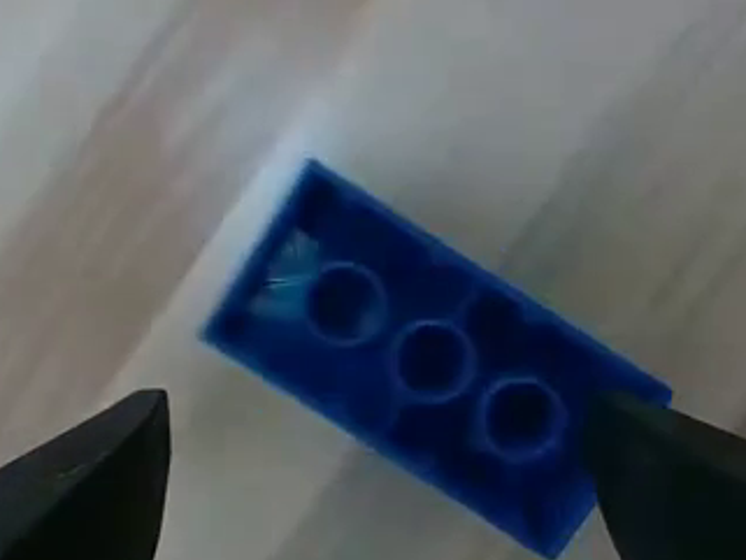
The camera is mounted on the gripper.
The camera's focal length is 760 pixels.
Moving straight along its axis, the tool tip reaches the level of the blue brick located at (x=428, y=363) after 1 cm.
